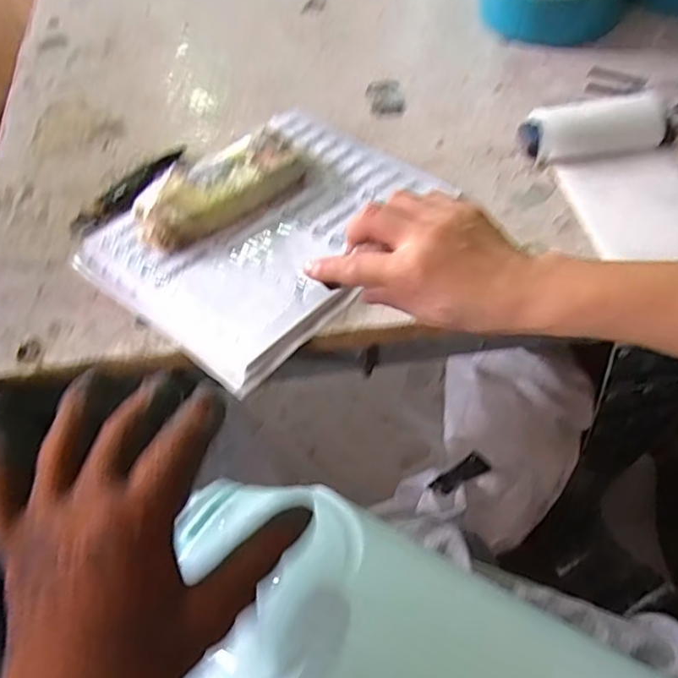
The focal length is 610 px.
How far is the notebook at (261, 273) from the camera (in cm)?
50.4
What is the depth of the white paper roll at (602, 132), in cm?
53.6
